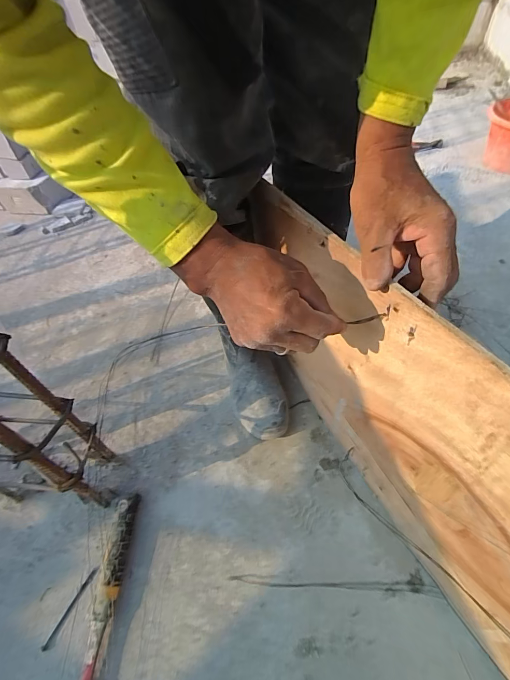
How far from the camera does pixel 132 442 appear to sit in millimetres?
620

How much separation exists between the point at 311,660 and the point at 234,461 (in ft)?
0.90

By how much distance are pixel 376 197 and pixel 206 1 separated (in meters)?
0.22

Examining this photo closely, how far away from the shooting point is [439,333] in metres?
0.25

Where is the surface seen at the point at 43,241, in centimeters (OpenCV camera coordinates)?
(-67.3, -31.4, 107.1)

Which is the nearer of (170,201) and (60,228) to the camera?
(170,201)

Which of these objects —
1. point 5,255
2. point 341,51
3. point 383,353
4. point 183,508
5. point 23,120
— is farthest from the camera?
point 5,255

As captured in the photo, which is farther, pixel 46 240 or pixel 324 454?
pixel 46 240

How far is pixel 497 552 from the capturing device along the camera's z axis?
0.29 meters

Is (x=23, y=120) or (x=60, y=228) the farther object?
(x=60, y=228)

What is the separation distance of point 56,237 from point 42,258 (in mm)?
104

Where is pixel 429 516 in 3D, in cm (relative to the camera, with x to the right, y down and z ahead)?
(20.0, 20.2, 38.4)

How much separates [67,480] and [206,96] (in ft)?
1.58

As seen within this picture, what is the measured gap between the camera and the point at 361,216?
0.886 ft

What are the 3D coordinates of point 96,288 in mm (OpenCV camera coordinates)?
(-424, -137, 901)

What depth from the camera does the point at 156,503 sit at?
0.55 metres

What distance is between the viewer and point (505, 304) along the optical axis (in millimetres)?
771

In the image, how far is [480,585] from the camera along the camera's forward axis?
0.35 metres

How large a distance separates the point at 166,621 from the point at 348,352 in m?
0.44

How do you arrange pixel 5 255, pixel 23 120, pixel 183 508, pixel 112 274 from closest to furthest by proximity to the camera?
pixel 23 120
pixel 183 508
pixel 112 274
pixel 5 255

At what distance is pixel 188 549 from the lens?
0.51 m

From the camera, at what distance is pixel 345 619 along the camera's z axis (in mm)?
440

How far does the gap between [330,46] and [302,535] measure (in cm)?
62.4
